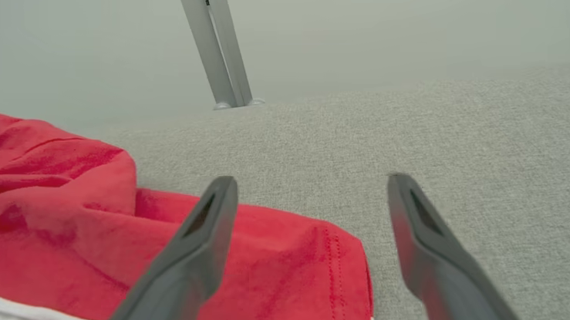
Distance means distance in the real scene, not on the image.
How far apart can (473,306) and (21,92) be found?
35.50 inches

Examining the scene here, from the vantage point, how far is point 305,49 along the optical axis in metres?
0.655

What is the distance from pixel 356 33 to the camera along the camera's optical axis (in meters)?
0.630

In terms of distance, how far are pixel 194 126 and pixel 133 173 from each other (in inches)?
6.64

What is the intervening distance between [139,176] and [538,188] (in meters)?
0.289

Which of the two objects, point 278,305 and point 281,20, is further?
point 281,20

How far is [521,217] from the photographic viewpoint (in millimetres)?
207

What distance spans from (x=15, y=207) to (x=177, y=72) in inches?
21.53

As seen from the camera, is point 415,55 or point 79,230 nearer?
point 79,230

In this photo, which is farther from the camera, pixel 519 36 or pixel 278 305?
pixel 519 36

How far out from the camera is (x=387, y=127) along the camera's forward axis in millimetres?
313

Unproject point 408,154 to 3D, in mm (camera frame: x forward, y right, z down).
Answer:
(275, 91, -4)

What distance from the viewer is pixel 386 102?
0.361 meters

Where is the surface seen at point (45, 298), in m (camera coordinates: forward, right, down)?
(0.191, -0.118, 0.069)

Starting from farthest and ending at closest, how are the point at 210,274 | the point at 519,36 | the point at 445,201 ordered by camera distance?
1. the point at 519,36
2. the point at 445,201
3. the point at 210,274

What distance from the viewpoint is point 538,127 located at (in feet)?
0.899

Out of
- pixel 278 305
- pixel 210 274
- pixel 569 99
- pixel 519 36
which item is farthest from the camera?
pixel 519 36

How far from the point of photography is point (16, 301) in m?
0.190

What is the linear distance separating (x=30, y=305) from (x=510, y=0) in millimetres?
693

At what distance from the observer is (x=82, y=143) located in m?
0.249

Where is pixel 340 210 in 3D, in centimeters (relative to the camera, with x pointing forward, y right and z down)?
(23.9, 3.6, 3.2)

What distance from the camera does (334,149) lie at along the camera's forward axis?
29.9cm

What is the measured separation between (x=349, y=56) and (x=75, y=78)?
516 millimetres
